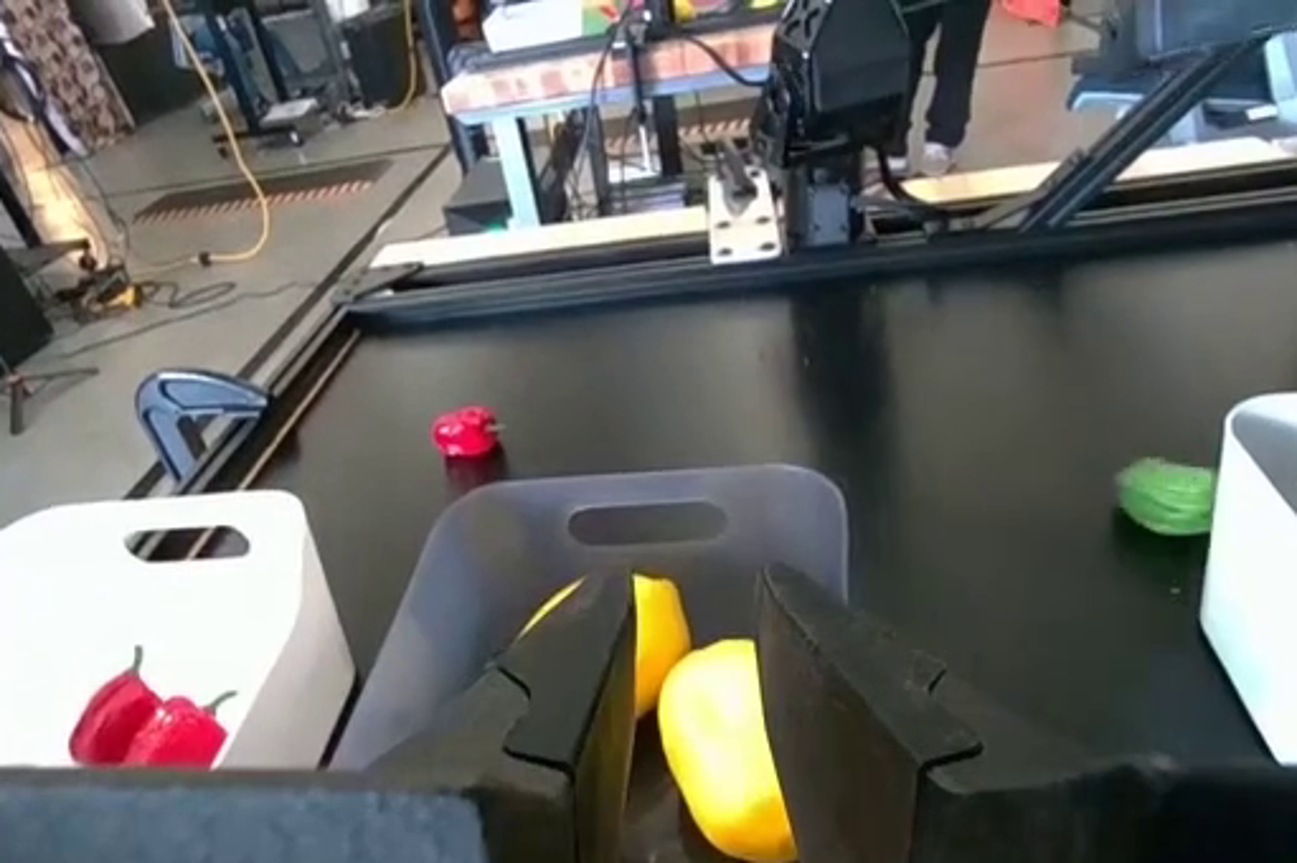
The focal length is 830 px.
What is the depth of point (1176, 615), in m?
0.301
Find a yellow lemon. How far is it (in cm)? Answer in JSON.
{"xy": [714, 737], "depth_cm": 23.3}
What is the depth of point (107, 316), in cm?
329.1
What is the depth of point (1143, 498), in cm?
33.3
